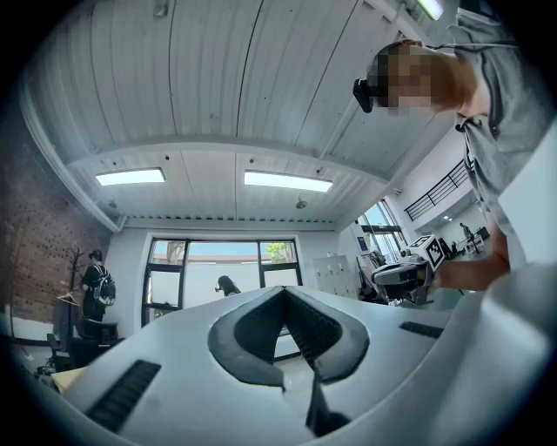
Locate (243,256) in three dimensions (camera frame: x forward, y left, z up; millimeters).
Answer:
(2878, 863, -765)

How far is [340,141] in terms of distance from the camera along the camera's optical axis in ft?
4.950

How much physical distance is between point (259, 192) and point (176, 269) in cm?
231.0

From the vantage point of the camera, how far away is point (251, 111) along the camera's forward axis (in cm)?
108.9

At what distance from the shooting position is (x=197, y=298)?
213.0cm

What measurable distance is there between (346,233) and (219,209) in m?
3.518

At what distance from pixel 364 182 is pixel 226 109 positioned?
250.9 centimetres

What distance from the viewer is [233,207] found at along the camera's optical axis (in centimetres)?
239.4

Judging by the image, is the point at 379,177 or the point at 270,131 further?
the point at 379,177

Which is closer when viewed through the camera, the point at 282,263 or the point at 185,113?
the point at 185,113

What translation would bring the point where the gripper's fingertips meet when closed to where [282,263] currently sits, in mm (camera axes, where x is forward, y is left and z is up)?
(2919, -17, -906)

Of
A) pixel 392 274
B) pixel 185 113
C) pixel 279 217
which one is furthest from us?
pixel 279 217

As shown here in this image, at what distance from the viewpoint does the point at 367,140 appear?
1497 mm

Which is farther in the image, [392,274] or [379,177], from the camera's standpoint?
[379,177]

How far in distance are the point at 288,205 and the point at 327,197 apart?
804 mm

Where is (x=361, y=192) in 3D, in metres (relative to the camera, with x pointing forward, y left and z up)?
(2.555, -1.725, 0.643)

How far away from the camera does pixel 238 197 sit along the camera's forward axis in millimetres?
2157

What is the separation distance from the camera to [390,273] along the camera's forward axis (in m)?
0.221

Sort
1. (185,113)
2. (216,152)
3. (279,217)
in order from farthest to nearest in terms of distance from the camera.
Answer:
1. (279,217)
2. (216,152)
3. (185,113)

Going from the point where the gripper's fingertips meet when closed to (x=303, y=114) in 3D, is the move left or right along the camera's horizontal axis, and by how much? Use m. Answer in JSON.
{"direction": "right", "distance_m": 0.228}

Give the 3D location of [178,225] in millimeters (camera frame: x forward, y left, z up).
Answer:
(2342, 2127, -49)

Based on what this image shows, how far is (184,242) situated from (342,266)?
3504 mm

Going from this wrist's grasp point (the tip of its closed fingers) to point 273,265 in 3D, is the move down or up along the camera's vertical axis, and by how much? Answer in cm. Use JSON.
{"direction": "down", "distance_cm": 92.3}

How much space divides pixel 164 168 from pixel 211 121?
0.978 metres

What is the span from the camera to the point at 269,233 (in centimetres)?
296.8

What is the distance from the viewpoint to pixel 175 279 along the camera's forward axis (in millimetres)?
2130

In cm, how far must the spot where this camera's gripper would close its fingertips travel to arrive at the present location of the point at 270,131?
162.3
